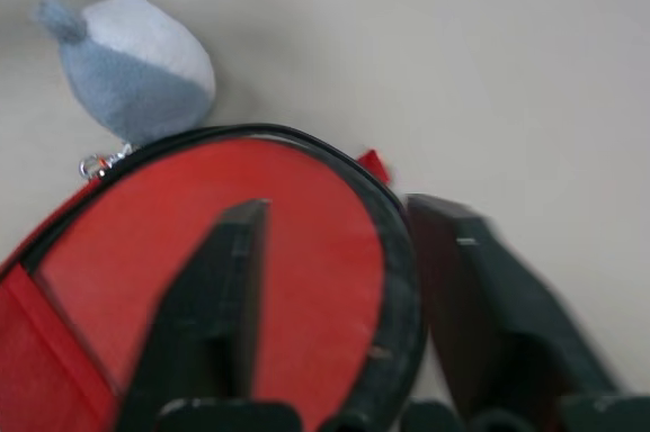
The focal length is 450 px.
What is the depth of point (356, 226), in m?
0.234
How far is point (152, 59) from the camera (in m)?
0.233
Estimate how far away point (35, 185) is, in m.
0.258
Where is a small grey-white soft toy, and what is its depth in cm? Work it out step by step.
Pixel: (139, 72)
Edges: (104, 1), (170, 134)
Span in the image = √((170 − 104)² + (134 − 1)²) = 148 px
Real span ≈ 8.0 cm
Depth = focal length × real span ÷ span in the image = 450 × 8.0 ÷ 148 = 24.3 cm
